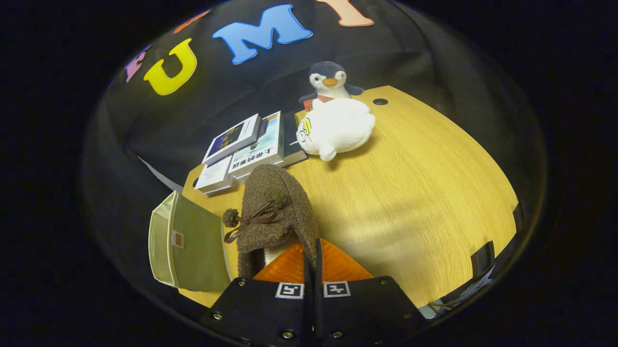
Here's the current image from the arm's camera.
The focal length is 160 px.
### Need depth of the spot at 191,193 from the camera. (in millimetres) Roughly is fine. Don't use digits.
Five hundred seventy millimetres.

### The spot at 382,242 nearer to the lens than the spot at 218,176?
Yep.

### From the camera, how far is the spot at 333,234 in millimetres? Roughly is fine. Don't use digits.
Two hundred seventy-five millimetres.

